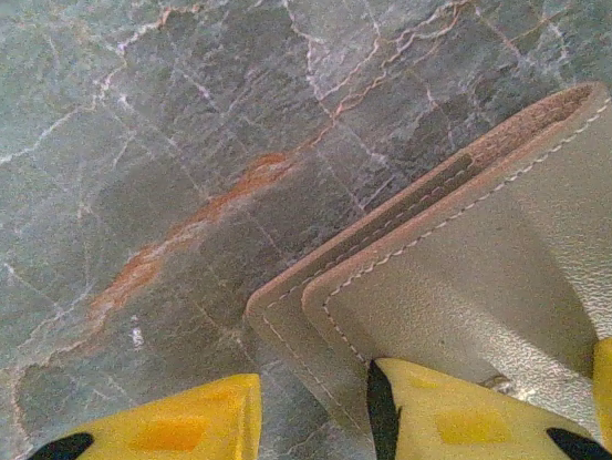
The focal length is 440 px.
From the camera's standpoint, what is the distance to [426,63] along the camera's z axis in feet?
0.275

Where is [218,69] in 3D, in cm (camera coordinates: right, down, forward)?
(-1.6, -2.9, 7.8)

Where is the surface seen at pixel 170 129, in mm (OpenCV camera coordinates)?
(-25, -19, 80)

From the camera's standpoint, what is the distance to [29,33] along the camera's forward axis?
71mm

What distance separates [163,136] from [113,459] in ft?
0.173

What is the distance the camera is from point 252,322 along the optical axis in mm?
93

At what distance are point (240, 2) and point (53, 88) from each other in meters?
0.035

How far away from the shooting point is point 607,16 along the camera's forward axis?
86mm

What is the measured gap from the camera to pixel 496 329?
0.280ft

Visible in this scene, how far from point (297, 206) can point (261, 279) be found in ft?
0.059

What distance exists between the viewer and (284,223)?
90 mm

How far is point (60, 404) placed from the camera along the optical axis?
96 mm

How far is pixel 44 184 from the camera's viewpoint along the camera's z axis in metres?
0.080

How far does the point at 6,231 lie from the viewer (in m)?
0.081

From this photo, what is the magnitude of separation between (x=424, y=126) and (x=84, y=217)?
0.069m

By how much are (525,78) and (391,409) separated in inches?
2.77

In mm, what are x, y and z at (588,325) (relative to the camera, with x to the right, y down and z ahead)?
(58, 20, 88)

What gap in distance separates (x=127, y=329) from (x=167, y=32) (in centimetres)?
6.0
